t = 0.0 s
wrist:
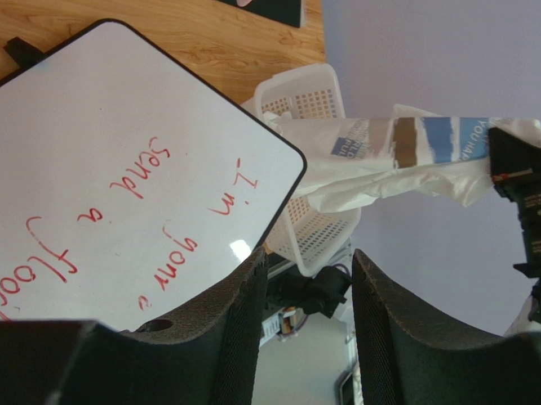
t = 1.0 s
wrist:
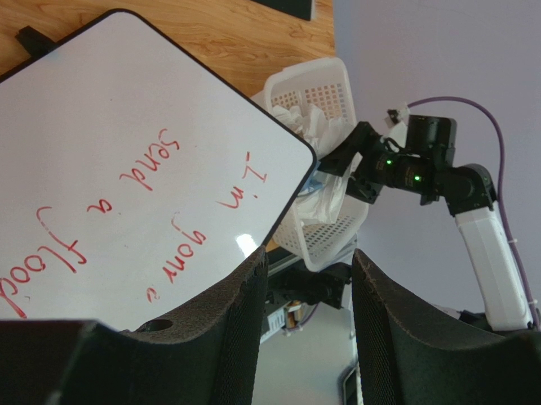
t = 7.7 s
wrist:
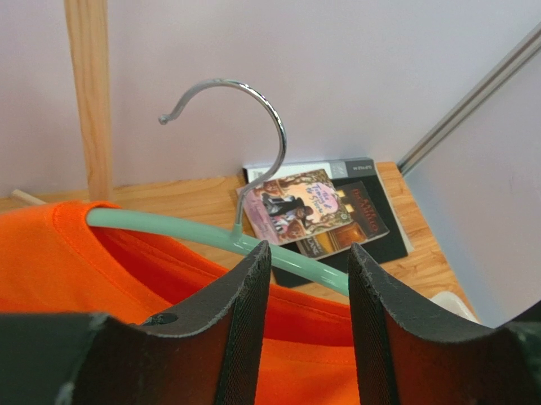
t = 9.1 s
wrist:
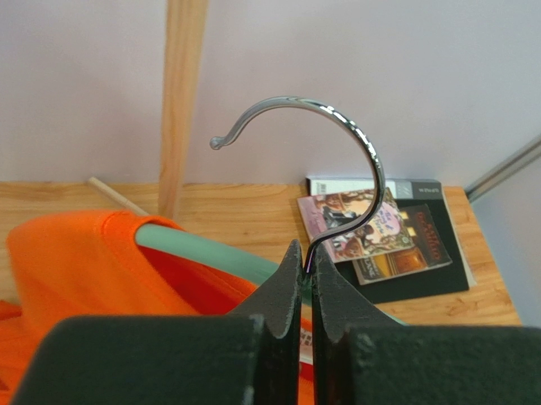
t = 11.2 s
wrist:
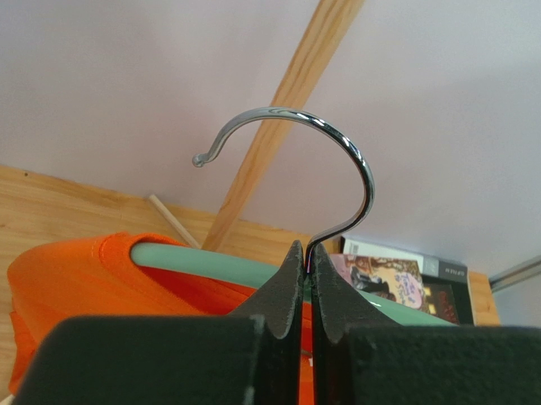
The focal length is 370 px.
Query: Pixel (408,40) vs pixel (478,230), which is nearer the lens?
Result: pixel (408,40)
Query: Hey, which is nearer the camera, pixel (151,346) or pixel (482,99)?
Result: Pixel (151,346), I think.
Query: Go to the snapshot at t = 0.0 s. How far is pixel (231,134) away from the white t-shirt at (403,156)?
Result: Around 240 mm.
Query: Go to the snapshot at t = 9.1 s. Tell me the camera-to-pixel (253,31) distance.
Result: 395 mm.
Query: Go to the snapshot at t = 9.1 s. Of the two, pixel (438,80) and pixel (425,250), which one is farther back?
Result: Pixel (425,250) lies farther out.
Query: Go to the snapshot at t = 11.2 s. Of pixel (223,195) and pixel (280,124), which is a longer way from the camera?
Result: Pixel (223,195) is further away.
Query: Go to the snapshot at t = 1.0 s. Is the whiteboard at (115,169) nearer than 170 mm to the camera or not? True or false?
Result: False
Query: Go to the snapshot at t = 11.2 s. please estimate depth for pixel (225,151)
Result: Around 530 mm.
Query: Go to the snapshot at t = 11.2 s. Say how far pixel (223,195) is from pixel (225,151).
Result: Roughly 109 mm.
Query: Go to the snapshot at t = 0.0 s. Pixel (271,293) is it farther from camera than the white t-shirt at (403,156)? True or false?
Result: True
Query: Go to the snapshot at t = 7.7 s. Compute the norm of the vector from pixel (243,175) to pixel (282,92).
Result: Around 216 mm.
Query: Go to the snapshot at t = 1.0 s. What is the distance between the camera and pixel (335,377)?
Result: It's 939 mm away.
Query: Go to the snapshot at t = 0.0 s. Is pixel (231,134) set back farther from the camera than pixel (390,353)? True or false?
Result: True
